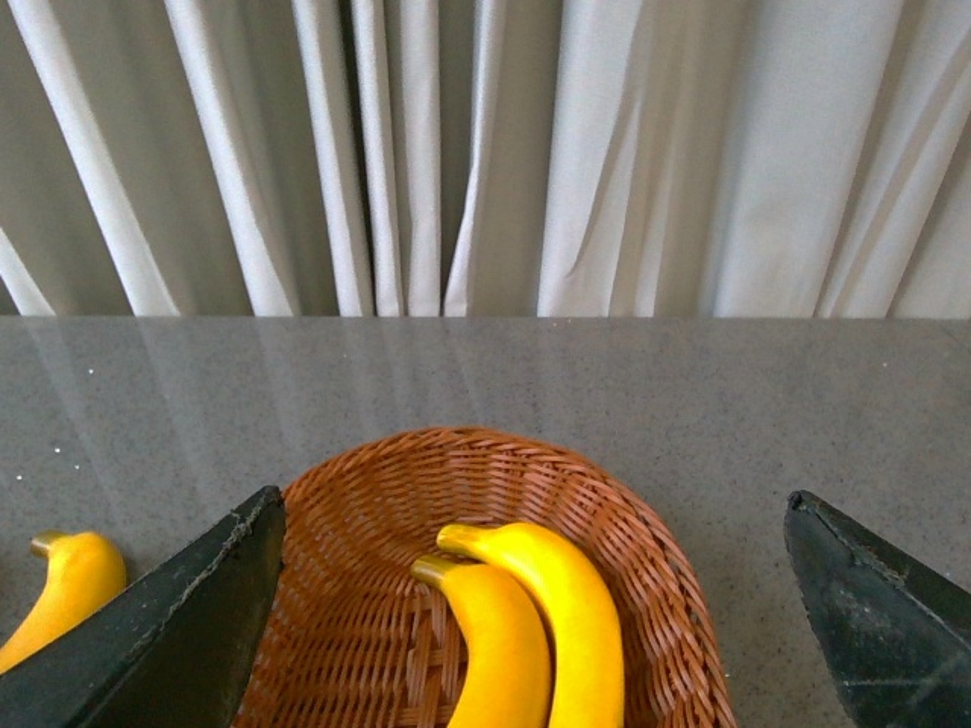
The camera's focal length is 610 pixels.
The left-right offset of the wicker basket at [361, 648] with respect to the end effector is 7 cm left.
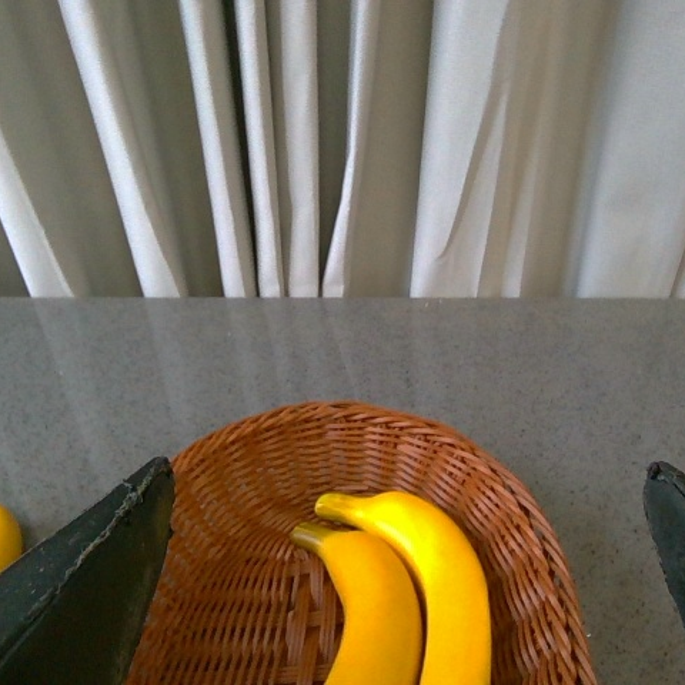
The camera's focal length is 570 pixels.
The left-right offset of the wicker basket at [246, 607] with respect to the end effector is 7 cm left.
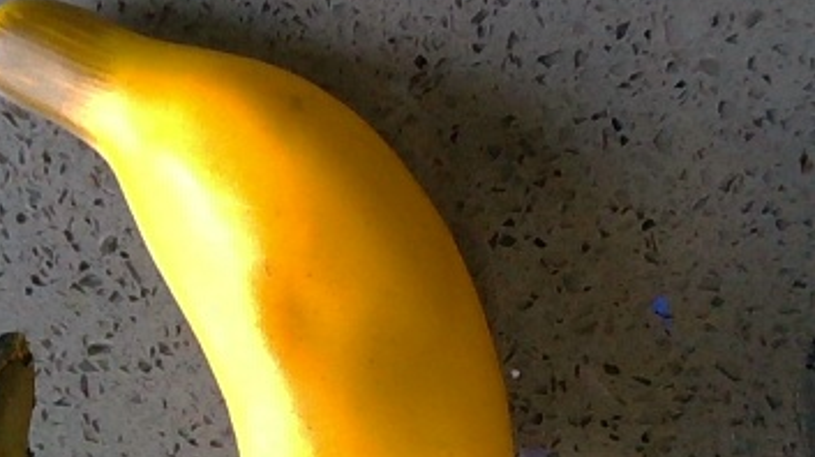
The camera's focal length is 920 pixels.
The left-right offset of the yellow banana with respect to the end effector is 1 cm left.
